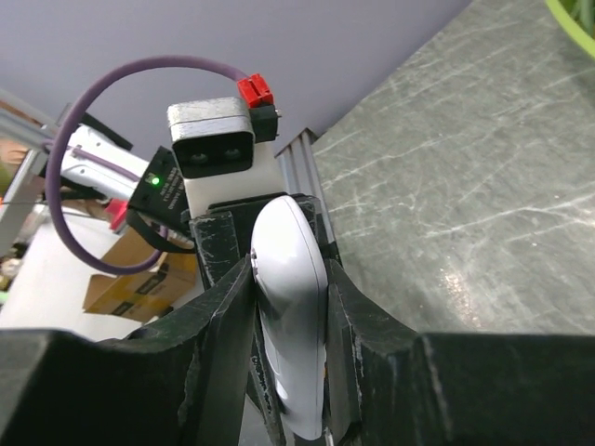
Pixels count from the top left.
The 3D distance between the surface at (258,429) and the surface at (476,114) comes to 478 millimeters.
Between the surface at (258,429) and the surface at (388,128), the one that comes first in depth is the surface at (258,429).
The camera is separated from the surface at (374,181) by 519 millimeters.
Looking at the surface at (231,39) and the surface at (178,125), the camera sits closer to the surface at (178,125).
